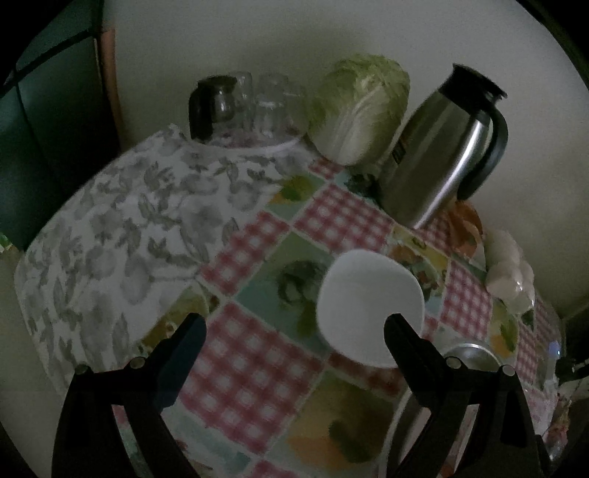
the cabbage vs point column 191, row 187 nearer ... The cabbage.
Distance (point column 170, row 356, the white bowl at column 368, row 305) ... 207 millimetres.
